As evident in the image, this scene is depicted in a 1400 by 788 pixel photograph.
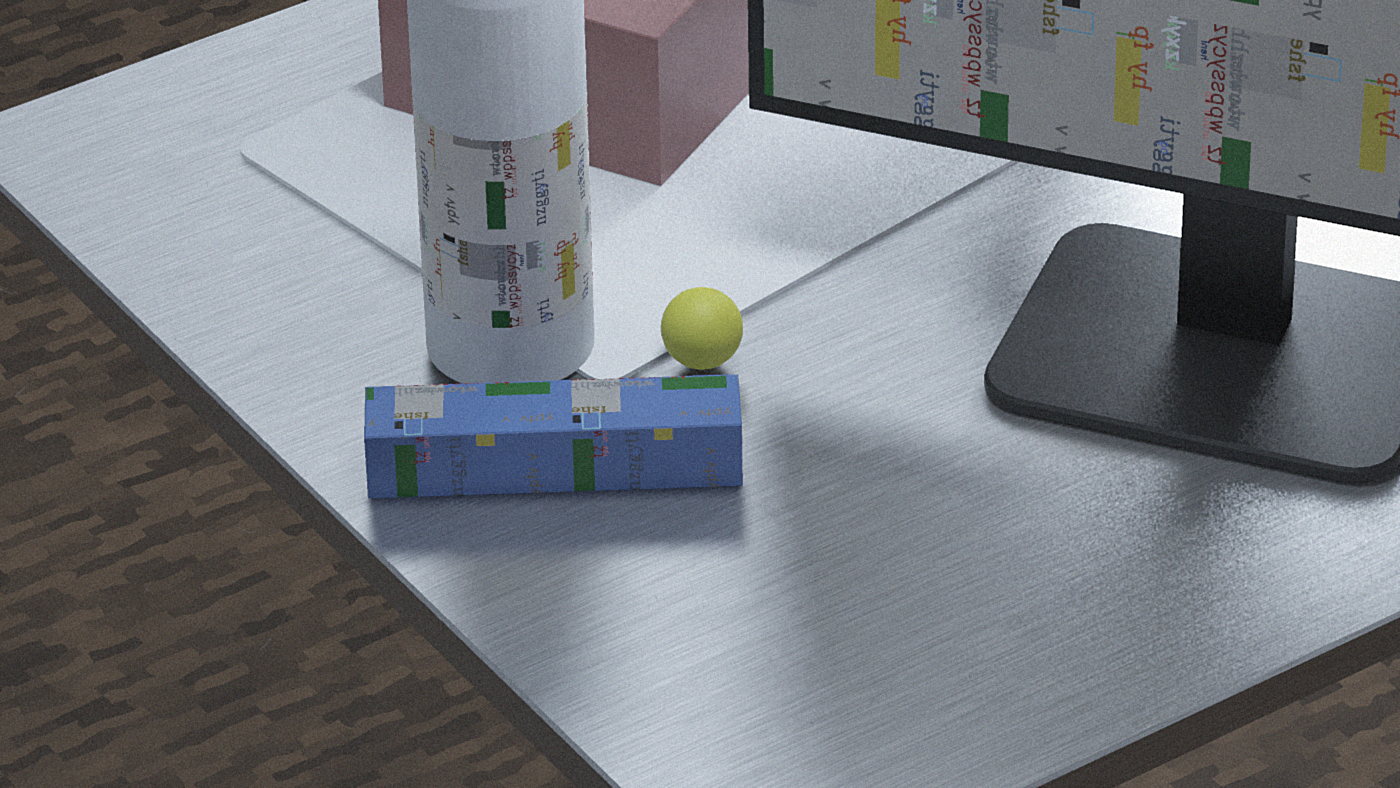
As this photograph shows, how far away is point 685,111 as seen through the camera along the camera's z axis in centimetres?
292.9

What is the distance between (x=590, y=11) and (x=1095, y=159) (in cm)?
30.8

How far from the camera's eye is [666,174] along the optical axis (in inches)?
115.31

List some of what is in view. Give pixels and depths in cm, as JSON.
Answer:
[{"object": "box", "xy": [553, 436], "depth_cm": 269.3}]

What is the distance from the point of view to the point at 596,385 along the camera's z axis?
8.928ft

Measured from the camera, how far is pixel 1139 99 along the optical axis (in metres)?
2.721

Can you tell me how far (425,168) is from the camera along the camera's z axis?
2724mm

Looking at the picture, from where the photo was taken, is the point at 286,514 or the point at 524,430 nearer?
the point at 524,430

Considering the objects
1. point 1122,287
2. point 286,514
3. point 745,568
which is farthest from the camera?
point 286,514

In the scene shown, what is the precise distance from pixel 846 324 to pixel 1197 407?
0.199 meters

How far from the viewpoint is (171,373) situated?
2824 mm

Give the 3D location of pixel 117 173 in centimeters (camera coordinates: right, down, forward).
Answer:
(-31.9, -12.1, 295.1)

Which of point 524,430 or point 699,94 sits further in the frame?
point 699,94

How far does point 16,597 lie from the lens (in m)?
3.867

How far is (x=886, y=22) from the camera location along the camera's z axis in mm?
2750

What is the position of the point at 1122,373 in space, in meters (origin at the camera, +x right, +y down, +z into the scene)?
(0.217, -0.011, 2.772)

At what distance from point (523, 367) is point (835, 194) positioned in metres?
0.240

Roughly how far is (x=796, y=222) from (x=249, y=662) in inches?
40.06
